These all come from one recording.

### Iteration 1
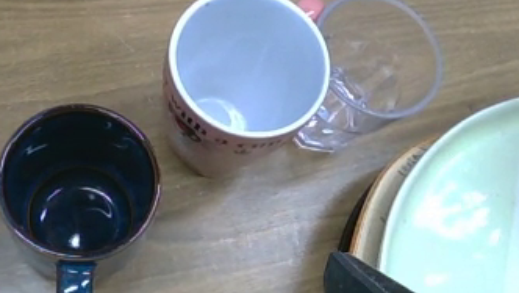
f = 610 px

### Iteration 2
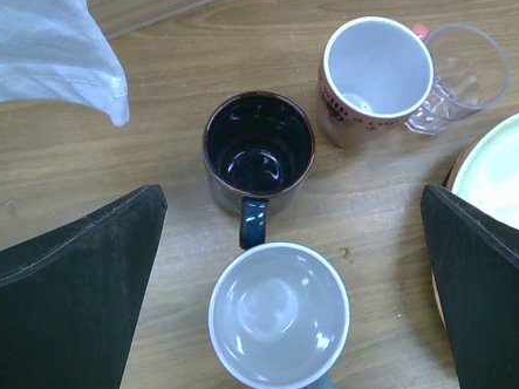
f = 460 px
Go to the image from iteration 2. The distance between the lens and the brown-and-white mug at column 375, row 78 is 33.0 centimetres.
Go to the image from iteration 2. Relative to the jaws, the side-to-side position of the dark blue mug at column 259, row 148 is 3.0 centimetres left.
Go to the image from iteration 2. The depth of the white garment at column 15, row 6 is 13.2 centimetres.
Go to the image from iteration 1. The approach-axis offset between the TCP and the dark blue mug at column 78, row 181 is 11.5 centimetres.
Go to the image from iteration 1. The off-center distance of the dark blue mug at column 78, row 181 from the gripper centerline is 4.2 centimetres left.
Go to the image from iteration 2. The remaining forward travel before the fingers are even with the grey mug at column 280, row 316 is 1.9 centimetres.
